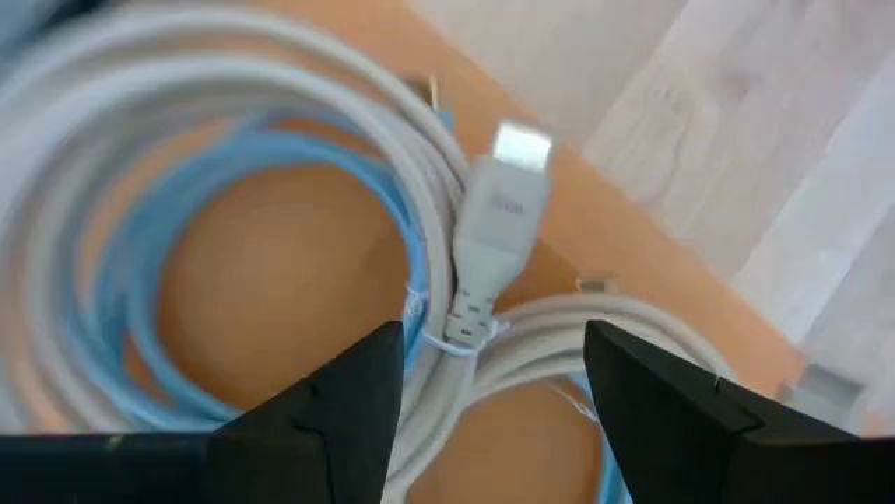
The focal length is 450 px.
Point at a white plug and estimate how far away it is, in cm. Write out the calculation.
Location: (508, 188)
Endpoints: (462, 345), (526, 127)
Size in the image = √((526 − 462)² + (345 − 127)²) = 227 px
True size ≈ 5.6 cm
Distance = focal length × true size / size in the image = 450 × 5.6 / 227 = 11.1 cm
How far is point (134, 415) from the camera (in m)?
0.14
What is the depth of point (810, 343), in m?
0.21
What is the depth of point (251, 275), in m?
0.17
